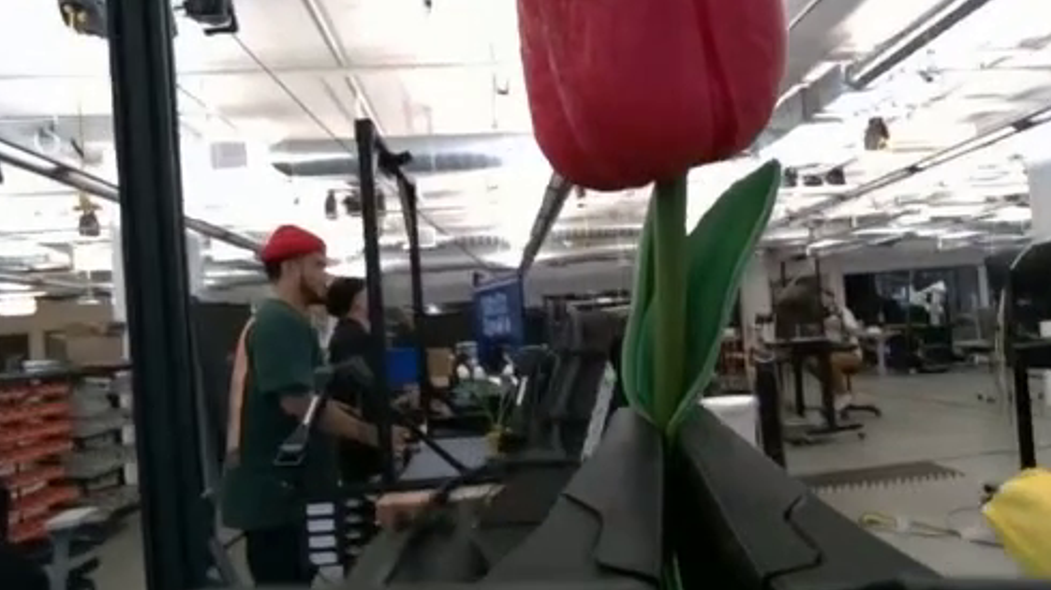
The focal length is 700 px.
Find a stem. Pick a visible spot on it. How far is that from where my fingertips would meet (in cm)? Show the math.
Where the fingertips would meet: pixel (650, 442), depth: about 10.9 cm
Stem: pixel (672, 192), depth: about 9.4 cm
Ahead = object depth - fingertip depth = 9.4 - 10.9 = -1.5 cm
Right of the fingertips: about 0.2 cm
Down from the fingertips: about -3.6 cm
Distance = sqrt(ahead^2 + right^2 + down^2) = sqrt((-1.5)^2 + 0.2^2 + (-3.6)^2) = 3.9 cm
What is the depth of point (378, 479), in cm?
206.9
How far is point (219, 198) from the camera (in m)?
5.129
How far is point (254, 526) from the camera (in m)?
2.007
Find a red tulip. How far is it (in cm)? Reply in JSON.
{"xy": [648, 18], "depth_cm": 8.4}
